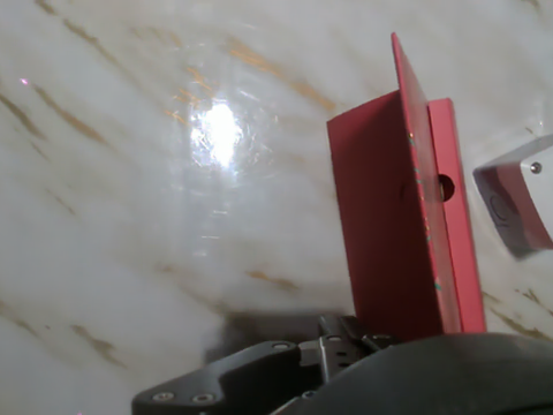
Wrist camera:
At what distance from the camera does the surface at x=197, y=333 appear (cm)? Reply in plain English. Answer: In camera coordinates, the surface at x=197, y=333 has a depth of 42.2 cm.
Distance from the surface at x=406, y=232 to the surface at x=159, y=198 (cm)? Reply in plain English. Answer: The segment joining the surface at x=159, y=198 and the surface at x=406, y=232 has a length of 19.4 cm.
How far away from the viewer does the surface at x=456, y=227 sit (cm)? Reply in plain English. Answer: The surface at x=456, y=227 lies at roughly 41.3 cm from the camera.
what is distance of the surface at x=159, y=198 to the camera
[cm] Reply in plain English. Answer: From the lens, the surface at x=159, y=198 is about 42.1 cm away.
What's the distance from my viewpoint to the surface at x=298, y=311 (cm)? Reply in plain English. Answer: Judging by eye, the surface at x=298, y=311 is 43.0 cm from the camera.
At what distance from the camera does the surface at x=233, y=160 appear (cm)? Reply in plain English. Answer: Measured from the camera, the surface at x=233, y=160 is 42.7 cm away.
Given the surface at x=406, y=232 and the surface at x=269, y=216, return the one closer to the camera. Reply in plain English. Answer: Looking at the surface at x=406, y=232 and the surface at x=269, y=216, what sits nearer the lens is the surface at x=406, y=232.
